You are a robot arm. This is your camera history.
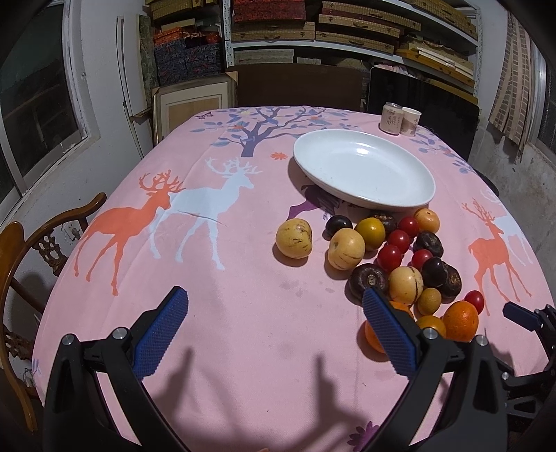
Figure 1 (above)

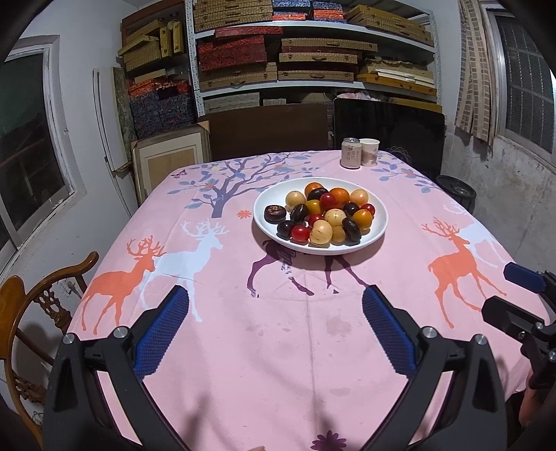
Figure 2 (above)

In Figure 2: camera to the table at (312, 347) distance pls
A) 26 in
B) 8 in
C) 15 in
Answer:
B) 8 in
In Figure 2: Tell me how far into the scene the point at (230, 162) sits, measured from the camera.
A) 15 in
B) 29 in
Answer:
B) 29 in
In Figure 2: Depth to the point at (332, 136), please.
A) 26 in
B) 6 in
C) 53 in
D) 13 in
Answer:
C) 53 in
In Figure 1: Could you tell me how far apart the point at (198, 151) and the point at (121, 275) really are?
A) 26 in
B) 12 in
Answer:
B) 12 in
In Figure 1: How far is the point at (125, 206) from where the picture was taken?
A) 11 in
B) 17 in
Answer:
A) 11 in
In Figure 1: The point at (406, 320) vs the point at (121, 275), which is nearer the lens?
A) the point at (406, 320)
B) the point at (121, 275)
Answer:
A) the point at (406, 320)
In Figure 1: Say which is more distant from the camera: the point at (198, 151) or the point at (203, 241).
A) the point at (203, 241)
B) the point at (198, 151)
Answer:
B) the point at (198, 151)
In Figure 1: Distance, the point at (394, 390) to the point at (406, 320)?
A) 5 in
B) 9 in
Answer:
A) 5 in
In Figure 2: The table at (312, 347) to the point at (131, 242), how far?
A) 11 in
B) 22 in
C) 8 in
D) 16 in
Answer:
D) 16 in
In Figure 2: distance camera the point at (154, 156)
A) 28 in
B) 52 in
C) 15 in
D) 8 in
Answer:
B) 52 in
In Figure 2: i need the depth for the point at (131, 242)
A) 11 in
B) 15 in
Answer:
B) 15 in
